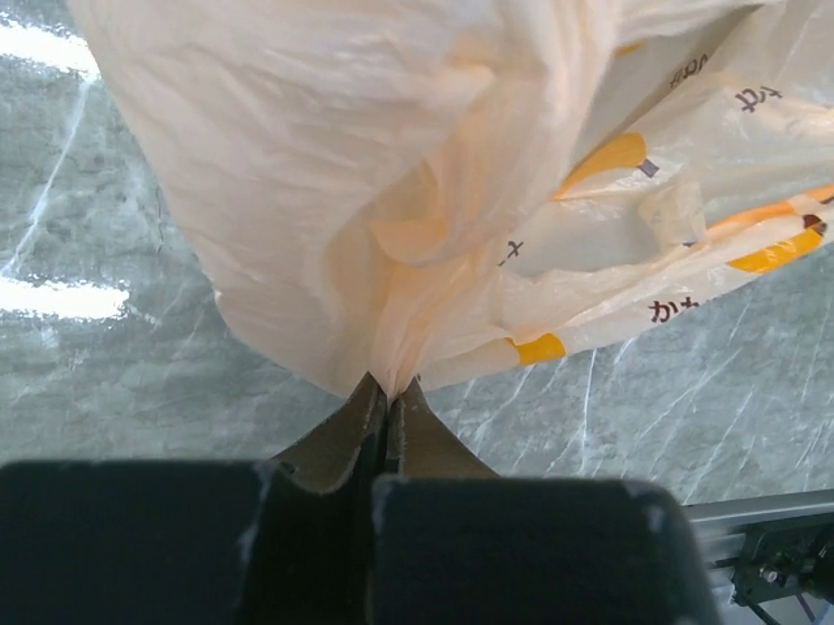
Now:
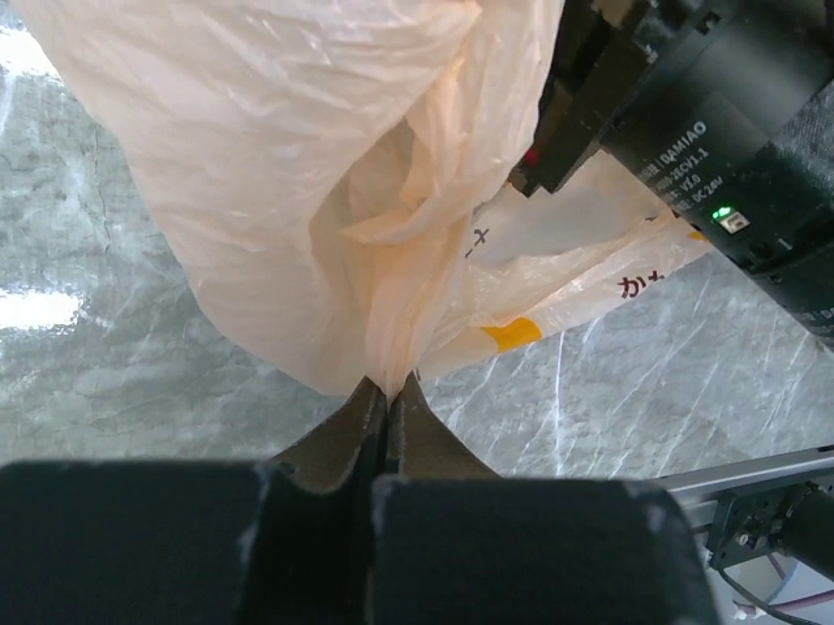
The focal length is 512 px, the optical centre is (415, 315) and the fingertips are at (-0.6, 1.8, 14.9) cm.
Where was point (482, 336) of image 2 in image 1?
[507, 349]
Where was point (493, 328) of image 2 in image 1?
[519, 342]
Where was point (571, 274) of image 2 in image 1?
[603, 293]
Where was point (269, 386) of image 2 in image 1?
[302, 389]
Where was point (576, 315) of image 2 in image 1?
[604, 335]
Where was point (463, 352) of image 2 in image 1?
[484, 362]
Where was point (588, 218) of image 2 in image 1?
[625, 240]
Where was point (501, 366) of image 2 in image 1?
[530, 383]
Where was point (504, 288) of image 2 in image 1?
[534, 301]
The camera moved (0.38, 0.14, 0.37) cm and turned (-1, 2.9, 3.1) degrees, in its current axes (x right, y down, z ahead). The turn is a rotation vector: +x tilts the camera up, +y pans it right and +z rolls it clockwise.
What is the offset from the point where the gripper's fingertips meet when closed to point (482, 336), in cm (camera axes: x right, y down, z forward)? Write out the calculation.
Match in image 1: (507, 349)
Lens distortion: small
Corrected for the turn = (507, 349) rotated by (1, -2.9, -3.1) degrees = (482, 336)
Shift in x = 482 - 482 = 0 px, too small to triangulate
Depth by eye ≈ 25.8 cm
Right of the camera = (x - centre x) × depth / focal length = (482 - 415) × 25.8 / 512 = 3.4 cm
Down from the camera = (y - centre y) × depth / focal length = (336 - 315) × 25.8 / 512 = 1.1 cm
Offset = (right, down, depth) - fingertips = (3.4, 1.1, 25.8) - (-0.6, 1.8, 14.9) = (4.0, -0.7, 10.9) cm
Would closing now pinch that exact spot? no
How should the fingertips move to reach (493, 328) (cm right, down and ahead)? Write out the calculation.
Match in image 1: (519, 342)
Lens distortion: small
Corrected for the turn = (519, 342) rotated by (1, -2.9, -3.1) degrees = (493, 328)
Shift in x = 493 - 493 = 0 px, too small to triangulate
Depth by eye ≈ 26.0 cm
Right of the camera = (x - centre x) × depth / focal length = (493 - 415) × 26.0 / 512 = 4.0 cm
Down from the camera = (y - centre y) × depth / focal length = (328 - 315) × 26.0 / 512 = 0.7 cm
Offset = (right, down, depth) - fingertips = (4.0, 0.7, 26.0) - (-0.6, 1.8, 14.9) = (4.6, -1.1, 11.1) cm
Would closing now pinch that exact spot? no
